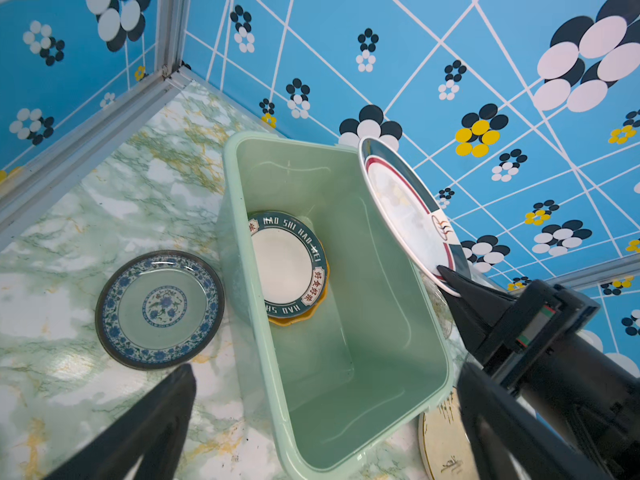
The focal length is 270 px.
Between the point at [165, 211] and the point at [497, 107], the one lying at greater depth is the point at [497, 107].
Relative to the camera, the point at [11, 372] sits at a depth of 29.8 cm.
In camera coordinates, the point at [137, 240] has a depth of 40.6 cm.
The segment joining the point at [11, 372] and the point at [165, 211] has a length of 24.1 cm.
Checking the point at [265, 224] against the point at [183, 310], the one with less depth is the point at [183, 310].
Measured point to point, the point at [265, 224] and the point at [187, 236] are 13.2 cm apart.
The camera depth at the point at [187, 236] is 44.6 cm.
